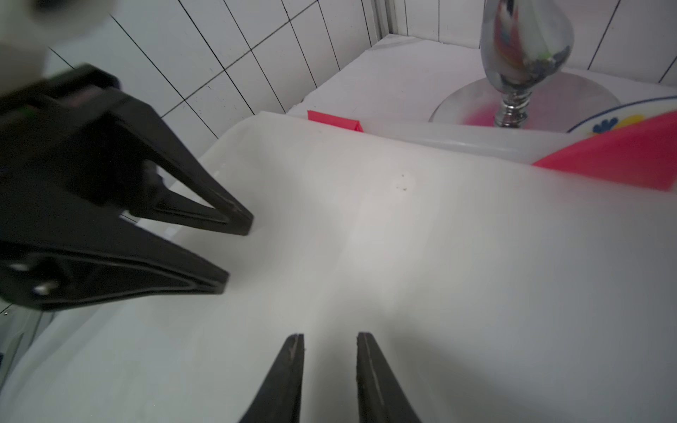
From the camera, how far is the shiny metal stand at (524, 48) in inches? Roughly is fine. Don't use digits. Seven inches
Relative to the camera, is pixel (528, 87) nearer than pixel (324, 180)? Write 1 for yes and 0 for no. 0
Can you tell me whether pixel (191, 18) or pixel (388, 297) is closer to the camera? Pixel (388, 297)
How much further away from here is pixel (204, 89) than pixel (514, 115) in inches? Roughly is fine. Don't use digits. Eight inches
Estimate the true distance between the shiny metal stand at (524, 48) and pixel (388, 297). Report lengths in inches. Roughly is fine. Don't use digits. Seven inches
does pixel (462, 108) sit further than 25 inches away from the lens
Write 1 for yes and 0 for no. 0
